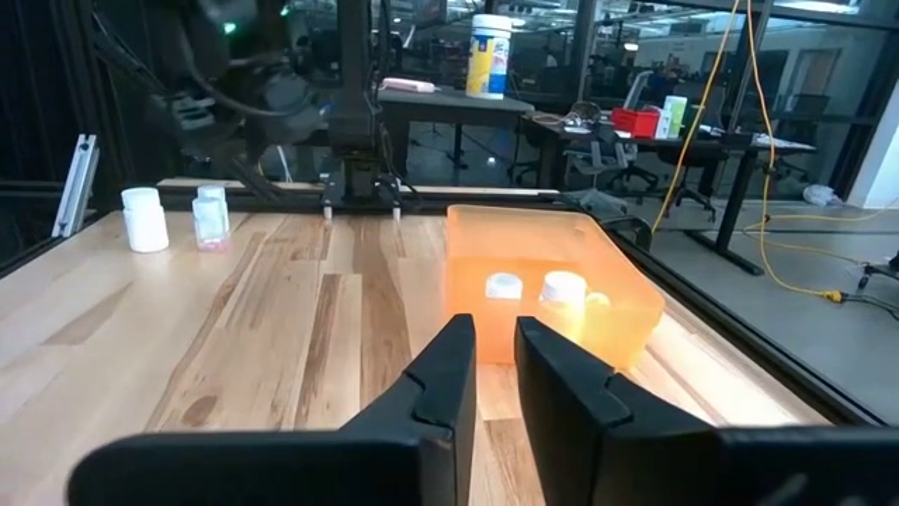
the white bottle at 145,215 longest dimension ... 0.078 m
